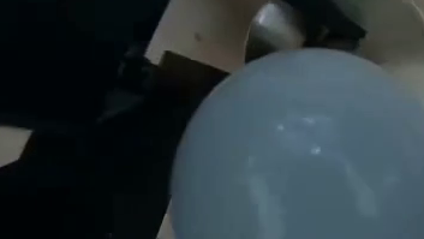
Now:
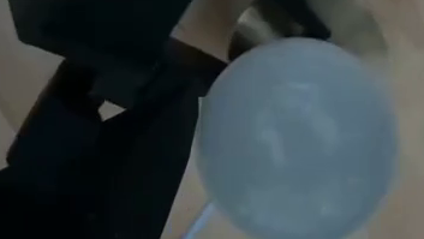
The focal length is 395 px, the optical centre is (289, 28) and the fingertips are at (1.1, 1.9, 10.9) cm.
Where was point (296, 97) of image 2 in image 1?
[307, 132]
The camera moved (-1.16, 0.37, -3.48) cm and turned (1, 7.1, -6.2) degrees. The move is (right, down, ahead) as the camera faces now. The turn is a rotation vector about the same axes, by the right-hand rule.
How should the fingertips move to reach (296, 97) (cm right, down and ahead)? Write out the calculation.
Match in image 1: (307, 132)
Lens distortion: small
Without the rotation = (307, 132) rotated by (-1, -7.1, 6.2) degrees = (246, 139)
Shift in x = 246 - 296 = -50 px
Pixels from centre = 246 - 289 = -43 px
Depth = (focal length · move right - pixels from centre · move ahead) / shift = (395 · (-1.16) - (-43) · (-3.48)) / (-50) = (-458.2 - 149.64) / (-50) = -607.84 / (-50) = 12.2 cm
Right of the camera = (x - centre x) · depth / focal length = (296 - 289) · 12.2 / 395 = 0.2 cm
Down from the camera = (y - centre y) · depth / focal length = (97 - 28) · 12.2 / 395 = 2.1 cm
From the fingertips = (right, down, depth) - fingertips = (0.2, 2.1, 12.2) - (1.1, 1.9, 10.9) = (-0.9, 0.2, 1.3) cm
Between the fingers? maybe
